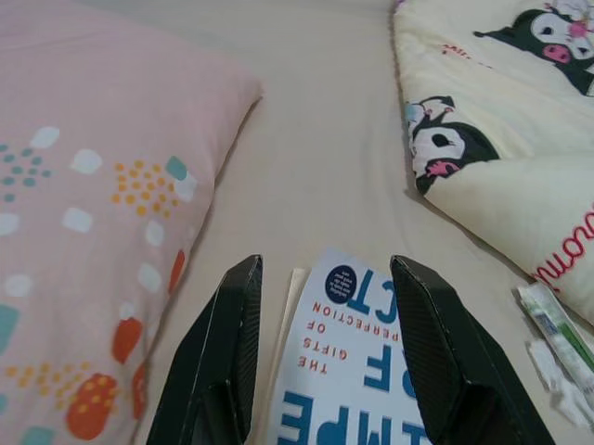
<question>How far does the book at x=348, y=370 lie from the point of view of this shot? Report lengths in millimetres.</question>
<answer>324 millimetres.</answer>
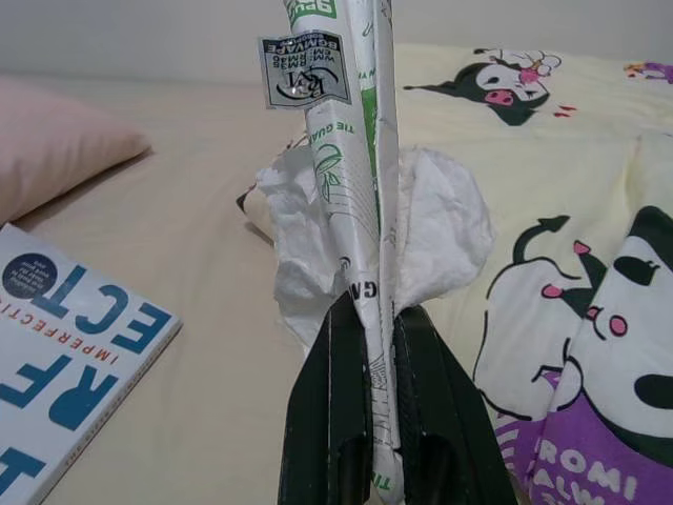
<question>How far does the crumpled wrapper at x=352, y=146 lie from the point of view of this shot? Report lengths in millimetres.</question>
<answer>110 millimetres.</answer>
